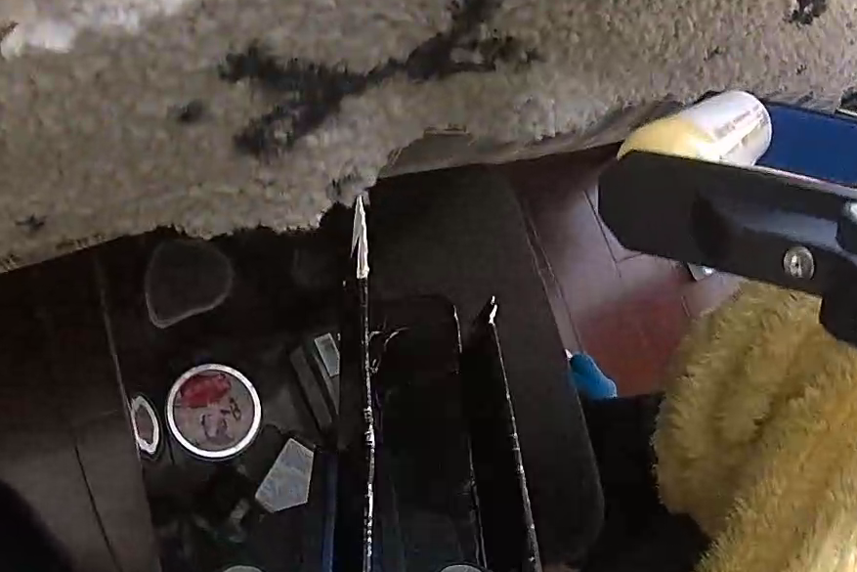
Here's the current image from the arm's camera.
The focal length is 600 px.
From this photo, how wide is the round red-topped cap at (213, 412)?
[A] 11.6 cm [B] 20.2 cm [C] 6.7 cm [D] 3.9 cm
C
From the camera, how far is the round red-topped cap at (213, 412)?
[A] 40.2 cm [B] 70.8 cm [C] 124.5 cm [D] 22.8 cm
A
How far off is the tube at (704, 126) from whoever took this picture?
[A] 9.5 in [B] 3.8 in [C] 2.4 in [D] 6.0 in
B
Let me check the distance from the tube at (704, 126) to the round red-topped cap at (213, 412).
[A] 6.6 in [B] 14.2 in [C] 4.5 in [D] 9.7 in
B
